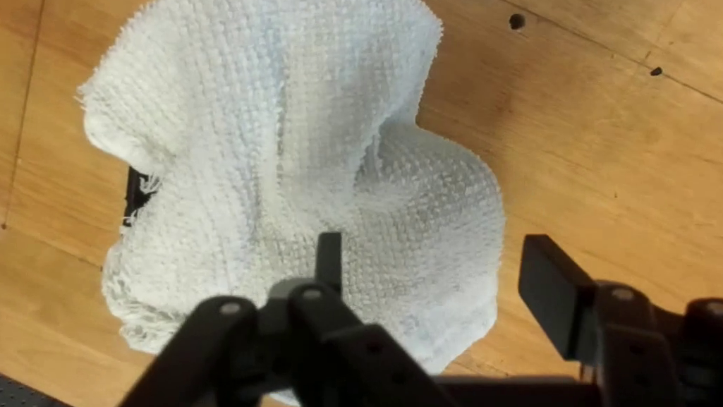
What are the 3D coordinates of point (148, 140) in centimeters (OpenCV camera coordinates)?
(-8.7, -2.6, 20.7)

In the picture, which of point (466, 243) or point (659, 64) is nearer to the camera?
point (466, 243)

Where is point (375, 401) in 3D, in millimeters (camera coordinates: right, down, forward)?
(2, 31, 83)

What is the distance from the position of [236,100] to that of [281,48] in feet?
0.08

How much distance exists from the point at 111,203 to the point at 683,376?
14.91 inches

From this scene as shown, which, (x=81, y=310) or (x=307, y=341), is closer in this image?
(x=307, y=341)

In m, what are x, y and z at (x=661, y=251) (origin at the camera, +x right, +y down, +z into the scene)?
(0.203, 0.032, 0.362)

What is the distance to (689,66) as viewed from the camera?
0.32 metres

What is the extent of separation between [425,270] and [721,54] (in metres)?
0.25

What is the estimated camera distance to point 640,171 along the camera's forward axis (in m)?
0.34

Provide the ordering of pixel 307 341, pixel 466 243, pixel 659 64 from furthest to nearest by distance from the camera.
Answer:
pixel 659 64 → pixel 466 243 → pixel 307 341

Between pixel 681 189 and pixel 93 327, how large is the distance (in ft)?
1.49

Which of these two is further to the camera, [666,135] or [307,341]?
[666,135]

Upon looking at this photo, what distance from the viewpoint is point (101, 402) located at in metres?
0.46

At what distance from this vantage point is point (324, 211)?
206 millimetres

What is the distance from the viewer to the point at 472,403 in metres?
0.09

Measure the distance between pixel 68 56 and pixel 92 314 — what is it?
8.28 inches

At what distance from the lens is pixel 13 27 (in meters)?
0.35

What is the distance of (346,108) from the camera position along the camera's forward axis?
0.20 metres

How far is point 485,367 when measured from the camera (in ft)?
1.33

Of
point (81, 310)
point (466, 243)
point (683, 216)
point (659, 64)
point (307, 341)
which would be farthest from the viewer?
point (81, 310)

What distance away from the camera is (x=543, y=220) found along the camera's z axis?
36.2 centimetres

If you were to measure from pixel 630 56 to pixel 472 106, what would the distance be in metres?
0.10
